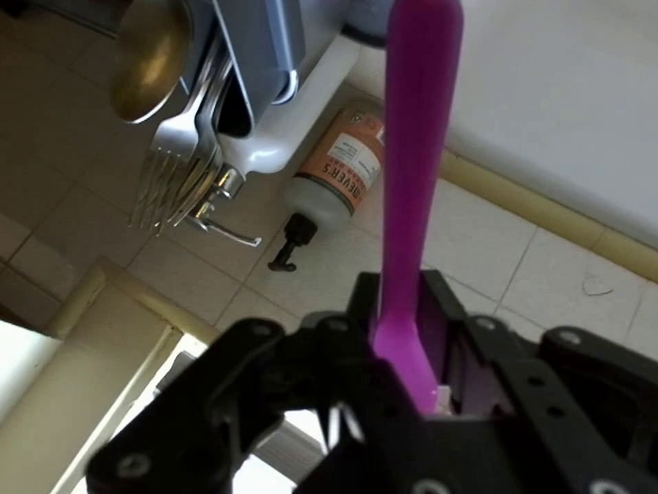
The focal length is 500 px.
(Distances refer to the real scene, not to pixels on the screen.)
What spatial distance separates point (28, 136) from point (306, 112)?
1.104 feet

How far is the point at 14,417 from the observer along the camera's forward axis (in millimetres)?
449

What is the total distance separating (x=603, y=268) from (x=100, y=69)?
1.852 ft

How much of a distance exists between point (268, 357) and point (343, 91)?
0.40 m

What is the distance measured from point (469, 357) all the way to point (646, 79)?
0.50 m

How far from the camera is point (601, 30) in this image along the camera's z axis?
488 millimetres

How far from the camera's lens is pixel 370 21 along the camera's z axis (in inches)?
12.69

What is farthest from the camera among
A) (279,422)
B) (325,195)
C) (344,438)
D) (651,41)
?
(651,41)

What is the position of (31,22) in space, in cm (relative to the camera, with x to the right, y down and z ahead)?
(-34.9, -26.4, 57.4)

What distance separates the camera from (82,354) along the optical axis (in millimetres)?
461

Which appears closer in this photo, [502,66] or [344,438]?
[344,438]

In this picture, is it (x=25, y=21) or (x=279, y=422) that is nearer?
(x=279, y=422)

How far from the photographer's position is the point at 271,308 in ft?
1.53

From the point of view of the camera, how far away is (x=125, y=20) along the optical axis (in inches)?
8.98

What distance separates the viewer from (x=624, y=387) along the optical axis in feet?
0.35

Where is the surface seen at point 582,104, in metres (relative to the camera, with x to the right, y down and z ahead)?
(0.244, -0.137, 0.501)

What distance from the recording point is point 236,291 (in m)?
0.47

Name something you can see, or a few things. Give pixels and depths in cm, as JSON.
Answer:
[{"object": "purple spoon", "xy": [421, 151], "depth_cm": 13.2}, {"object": "grey holder", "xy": [256, 62], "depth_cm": 24.9}]
